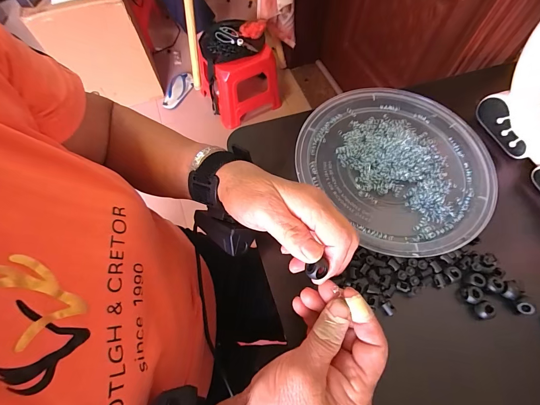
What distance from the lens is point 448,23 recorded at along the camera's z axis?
0.808 meters

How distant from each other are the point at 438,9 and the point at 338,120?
702 millimetres

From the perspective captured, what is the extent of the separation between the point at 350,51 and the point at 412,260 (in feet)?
4.045

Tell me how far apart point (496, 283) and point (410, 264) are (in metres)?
0.091

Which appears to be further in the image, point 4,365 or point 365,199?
point 365,199

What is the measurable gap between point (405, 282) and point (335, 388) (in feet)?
0.480

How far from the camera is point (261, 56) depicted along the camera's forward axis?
1173 mm

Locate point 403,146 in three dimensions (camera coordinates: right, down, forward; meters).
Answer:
(0.163, -0.068, 0.353)

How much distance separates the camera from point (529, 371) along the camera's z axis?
0.346 m

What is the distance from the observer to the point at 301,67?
154.9 cm

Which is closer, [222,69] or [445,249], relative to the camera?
[445,249]

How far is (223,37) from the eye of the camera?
119.6 cm

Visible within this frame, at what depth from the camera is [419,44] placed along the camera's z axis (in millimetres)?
924

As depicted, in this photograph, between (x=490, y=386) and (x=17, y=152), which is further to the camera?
(x=490, y=386)

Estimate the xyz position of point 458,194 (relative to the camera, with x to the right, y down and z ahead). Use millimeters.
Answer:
(226, -9, 346)

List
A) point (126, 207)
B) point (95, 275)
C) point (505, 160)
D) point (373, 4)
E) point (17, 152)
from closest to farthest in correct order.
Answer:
point (17, 152) → point (95, 275) → point (126, 207) → point (505, 160) → point (373, 4)

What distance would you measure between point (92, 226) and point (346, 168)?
28.3 centimetres

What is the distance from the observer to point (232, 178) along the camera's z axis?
23.7 centimetres

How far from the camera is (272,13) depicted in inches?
48.20

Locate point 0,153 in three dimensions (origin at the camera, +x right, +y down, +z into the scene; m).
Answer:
(-0.167, -0.031, 0.179)

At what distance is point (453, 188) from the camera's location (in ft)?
1.148

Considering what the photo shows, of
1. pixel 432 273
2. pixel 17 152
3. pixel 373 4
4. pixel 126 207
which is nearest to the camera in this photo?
pixel 17 152

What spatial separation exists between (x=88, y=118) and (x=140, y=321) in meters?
0.229
